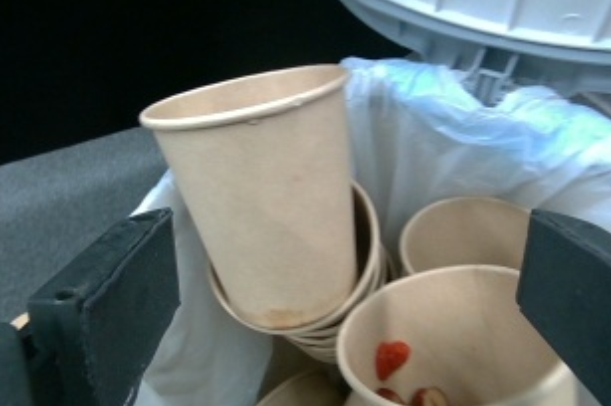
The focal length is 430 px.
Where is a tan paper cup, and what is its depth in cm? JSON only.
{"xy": [249, 132], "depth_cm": 12.0}
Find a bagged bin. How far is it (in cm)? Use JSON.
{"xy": [534, 152], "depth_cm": 18.2}
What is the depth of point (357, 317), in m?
0.155
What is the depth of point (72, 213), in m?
1.292
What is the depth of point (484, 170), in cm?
19.4
